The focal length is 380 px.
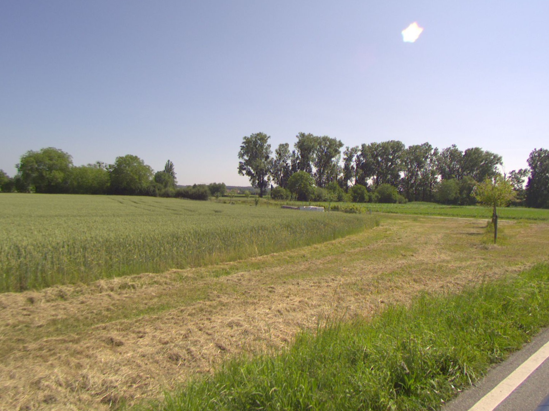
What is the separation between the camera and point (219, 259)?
11197 millimetres

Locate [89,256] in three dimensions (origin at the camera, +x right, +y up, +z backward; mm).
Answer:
(-4285, -1139, -8661)

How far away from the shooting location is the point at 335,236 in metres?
19.1

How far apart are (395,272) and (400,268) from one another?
0.82 m

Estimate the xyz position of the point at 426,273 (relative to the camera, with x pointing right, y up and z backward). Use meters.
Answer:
(4.15, -1.79, -10.62)

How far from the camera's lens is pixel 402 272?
10.7 meters

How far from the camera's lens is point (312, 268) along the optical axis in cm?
1121

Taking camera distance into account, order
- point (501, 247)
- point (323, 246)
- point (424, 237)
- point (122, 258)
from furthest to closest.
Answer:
1. point (424, 237)
2. point (501, 247)
3. point (323, 246)
4. point (122, 258)

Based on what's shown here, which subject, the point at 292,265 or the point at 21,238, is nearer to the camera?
the point at 21,238

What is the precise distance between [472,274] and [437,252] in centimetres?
570

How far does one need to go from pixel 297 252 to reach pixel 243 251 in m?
2.34

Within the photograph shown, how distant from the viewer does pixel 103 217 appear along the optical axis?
19.7 metres

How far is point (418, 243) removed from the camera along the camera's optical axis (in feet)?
61.7

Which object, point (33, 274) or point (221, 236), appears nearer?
point (33, 274)

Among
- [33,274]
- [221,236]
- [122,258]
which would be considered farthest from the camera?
[221,236]

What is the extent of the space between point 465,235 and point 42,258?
22119mm

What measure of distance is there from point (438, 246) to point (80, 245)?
15.1 m

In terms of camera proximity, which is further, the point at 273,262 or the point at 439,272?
the point at 273,262

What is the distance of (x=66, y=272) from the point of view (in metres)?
8.18

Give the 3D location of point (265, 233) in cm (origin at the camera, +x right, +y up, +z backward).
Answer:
(-35, -104, -1445)

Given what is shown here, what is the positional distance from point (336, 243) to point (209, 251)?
6.82m

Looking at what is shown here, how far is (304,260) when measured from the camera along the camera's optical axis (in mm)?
12554

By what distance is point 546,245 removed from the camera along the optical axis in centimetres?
1969
